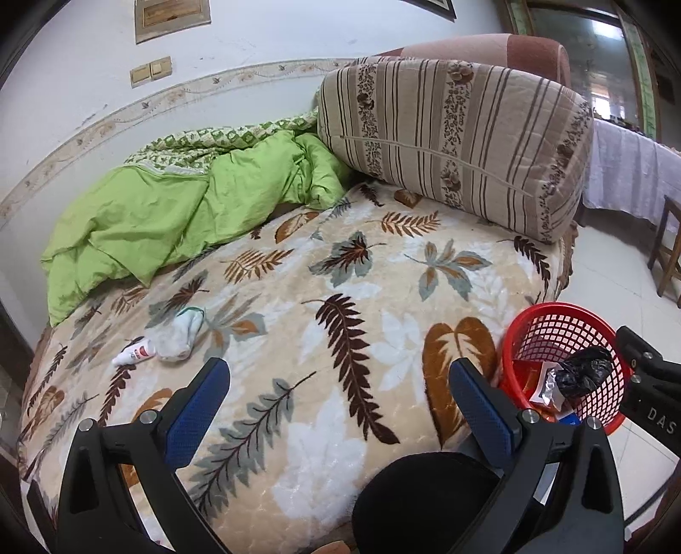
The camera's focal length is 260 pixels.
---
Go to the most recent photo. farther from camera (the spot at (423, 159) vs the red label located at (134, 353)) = The spot at (423, 159).
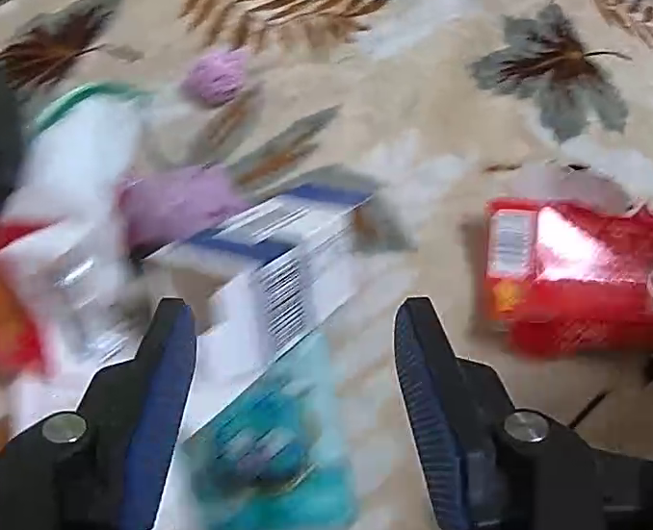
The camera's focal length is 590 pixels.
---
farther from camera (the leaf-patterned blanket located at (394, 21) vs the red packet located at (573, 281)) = The leaf-patterned blanket.
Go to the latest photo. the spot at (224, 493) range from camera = 16.9 cm.
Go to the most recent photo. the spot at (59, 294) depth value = 19.2 cm.
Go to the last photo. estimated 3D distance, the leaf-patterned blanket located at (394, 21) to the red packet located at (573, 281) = 24.1 cm.
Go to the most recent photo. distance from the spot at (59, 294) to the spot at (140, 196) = 5.7 cm.
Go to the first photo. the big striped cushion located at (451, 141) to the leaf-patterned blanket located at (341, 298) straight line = 41.8 cm.
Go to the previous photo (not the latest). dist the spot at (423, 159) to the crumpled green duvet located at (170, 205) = 66.9 cm.
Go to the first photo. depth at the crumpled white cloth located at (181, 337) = 32.3 cm.
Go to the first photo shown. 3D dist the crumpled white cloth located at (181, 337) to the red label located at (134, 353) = 11.4 cm.
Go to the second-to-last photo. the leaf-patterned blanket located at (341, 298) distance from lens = 38.9 cm.
